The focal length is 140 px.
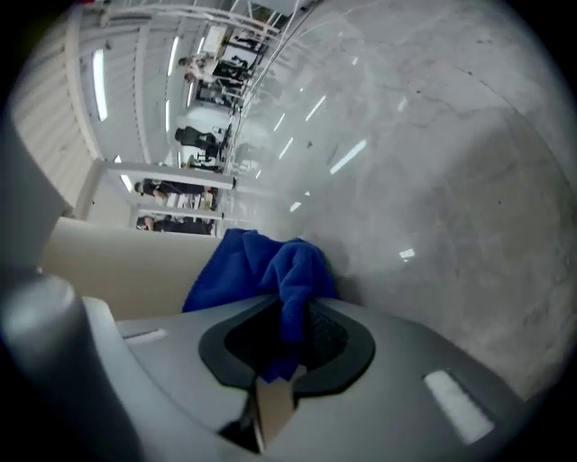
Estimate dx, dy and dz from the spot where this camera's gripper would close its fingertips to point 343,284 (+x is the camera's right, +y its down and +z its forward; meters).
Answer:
(0.052, -0.002, 0.005)

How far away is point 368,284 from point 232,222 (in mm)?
643

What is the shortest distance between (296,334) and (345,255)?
0.242 feet

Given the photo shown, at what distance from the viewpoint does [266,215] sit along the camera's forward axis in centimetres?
27.3

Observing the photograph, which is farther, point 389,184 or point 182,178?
point 182,178

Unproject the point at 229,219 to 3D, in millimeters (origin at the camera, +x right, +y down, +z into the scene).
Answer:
(-338, -43, 699)

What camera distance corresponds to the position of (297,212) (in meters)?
0.18

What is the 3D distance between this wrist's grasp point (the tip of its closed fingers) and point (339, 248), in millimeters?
62

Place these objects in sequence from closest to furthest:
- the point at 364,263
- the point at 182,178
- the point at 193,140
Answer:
1. the point at 364,263
2. the point at 182,178
3. the point at 193,140

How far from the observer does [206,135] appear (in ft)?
7.40

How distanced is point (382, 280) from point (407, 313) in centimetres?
2.9

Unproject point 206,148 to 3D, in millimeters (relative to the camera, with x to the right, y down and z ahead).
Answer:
(-1818, -1676, 2364)

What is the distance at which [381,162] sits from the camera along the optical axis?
0.09 metres

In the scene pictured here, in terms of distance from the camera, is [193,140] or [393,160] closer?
[393,160]

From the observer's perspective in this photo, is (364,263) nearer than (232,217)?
Yes

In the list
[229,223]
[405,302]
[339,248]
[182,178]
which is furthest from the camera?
[229,223]

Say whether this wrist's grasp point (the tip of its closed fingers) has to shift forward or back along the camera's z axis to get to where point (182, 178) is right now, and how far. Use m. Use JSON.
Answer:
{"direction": "forward", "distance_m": 0.386}

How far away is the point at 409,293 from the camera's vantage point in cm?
6.5

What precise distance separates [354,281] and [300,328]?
0.06 metres

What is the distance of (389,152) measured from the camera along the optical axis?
81 mm

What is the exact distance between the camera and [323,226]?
0.14m

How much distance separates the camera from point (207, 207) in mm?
4098

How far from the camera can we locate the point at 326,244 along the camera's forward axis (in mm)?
133

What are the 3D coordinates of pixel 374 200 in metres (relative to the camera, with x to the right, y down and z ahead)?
(0.063, -0.020, 0.093)

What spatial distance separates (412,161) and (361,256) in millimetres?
79

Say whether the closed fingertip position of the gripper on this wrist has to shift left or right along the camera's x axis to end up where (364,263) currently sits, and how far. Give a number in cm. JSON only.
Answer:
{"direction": "right", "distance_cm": 6.4}
